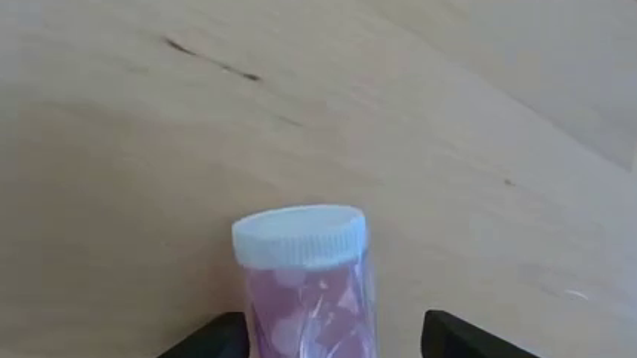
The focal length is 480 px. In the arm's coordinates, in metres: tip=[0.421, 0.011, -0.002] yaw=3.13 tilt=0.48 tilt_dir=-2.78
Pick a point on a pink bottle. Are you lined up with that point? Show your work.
Pink bottle: pixel (300, 245)
Going straight down, the gripper lands at: (328, 334)
Offset right in the picture: about -0.011 m
Offset up in the picture: about 0.022 m
Picture right, in the arm's axes = (cos(yaw), sin(yaw)) = (cos(3.13), sin(3.13)) = (-1.000, 0.012)
Picture up, in the arm's axes = (-sin(yaw), cos(yaw)) = (-0.012, -1.000)
Move = offset right * picture right + offset up * picture up = -0.011 * (-1.000, 0.012) + 0.022 * (-0.012, -1.000) = (0.011, -0.022) m
New position = tip + move = (0.421, 0.011) + (0.011, -0.022) = (0.432, -0.011) m
Length of the move = sqrt(0.011^2 + (-0.022)^2) = 0.025 m
Lined up (within 0.02 m)? 0.025 >= 0.02, so no
